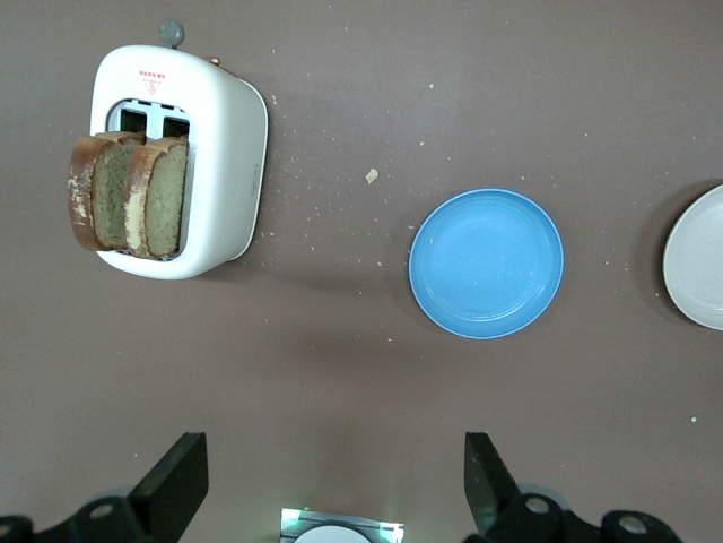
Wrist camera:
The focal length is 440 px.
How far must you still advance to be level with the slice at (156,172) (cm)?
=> 21.4 centimetres
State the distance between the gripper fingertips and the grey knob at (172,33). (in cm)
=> 41.7 centimetres
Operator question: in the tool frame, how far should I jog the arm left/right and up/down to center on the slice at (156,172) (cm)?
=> 16.6 centimetres left, 13.1 centimetres up
